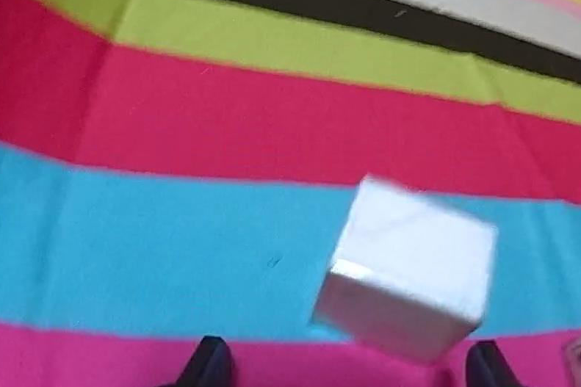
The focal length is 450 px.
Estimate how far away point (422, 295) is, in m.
0.111
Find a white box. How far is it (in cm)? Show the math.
Location: (407, 287)
Endpoints: (336, 248), (486, 303)
Apparent span = √((486 − 336)² + (303 − 248)²) = 160 px
Physical span ≈ 4.2 cm
Depth = focal length × physical span ÷ apparent span = 450 × 4.2 ÷ 160 = 11.8 cm
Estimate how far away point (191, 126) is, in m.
0.167
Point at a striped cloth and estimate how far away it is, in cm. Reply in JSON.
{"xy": [137, 18], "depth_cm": 17.6}
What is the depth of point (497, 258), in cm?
16.7
